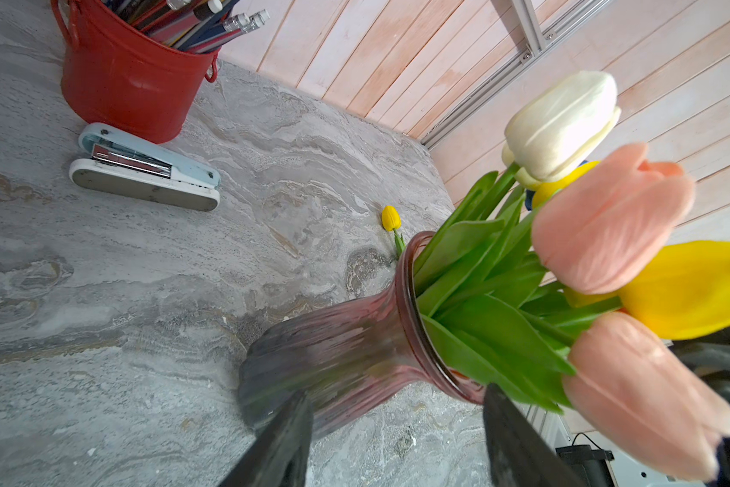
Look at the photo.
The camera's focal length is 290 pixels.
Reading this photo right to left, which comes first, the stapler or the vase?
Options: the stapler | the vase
the vase
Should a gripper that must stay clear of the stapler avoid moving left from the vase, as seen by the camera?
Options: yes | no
yes
